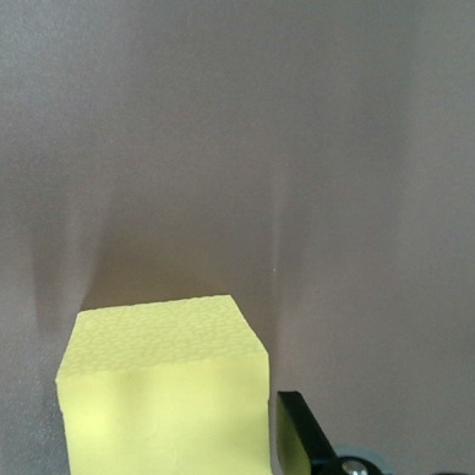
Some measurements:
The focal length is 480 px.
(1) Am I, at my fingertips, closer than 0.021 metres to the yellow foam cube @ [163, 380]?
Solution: No
